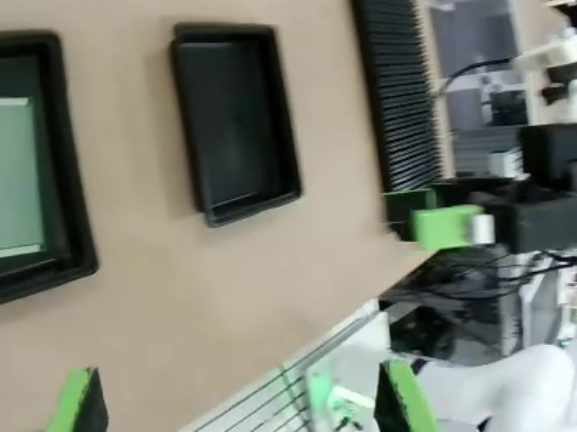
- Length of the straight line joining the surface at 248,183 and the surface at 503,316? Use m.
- Roughly 1.628 meters in a straight line.
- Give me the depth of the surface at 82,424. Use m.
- That's 0.114 meters.
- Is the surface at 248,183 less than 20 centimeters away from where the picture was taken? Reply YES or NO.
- NO
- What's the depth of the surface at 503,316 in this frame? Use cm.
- 184.7 centimeters, roughly.
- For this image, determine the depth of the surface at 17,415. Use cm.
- Depth: 34.9 centimeters.
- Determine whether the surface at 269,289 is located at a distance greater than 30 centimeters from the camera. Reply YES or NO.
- YES
